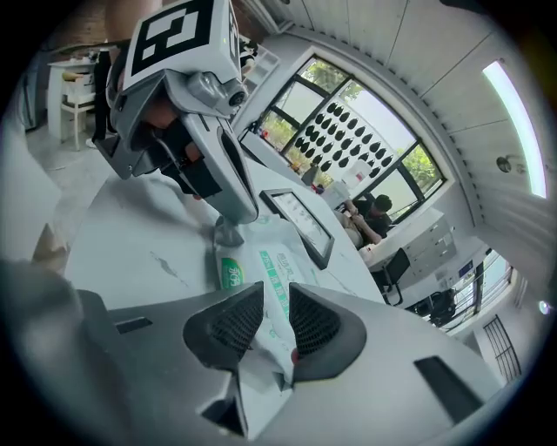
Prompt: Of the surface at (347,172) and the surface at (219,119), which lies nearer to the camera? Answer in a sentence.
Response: I'd say the surface at (219,119).

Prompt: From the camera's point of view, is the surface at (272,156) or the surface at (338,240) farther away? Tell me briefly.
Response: The surface at (272,156).

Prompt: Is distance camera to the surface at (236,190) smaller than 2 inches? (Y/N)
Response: N

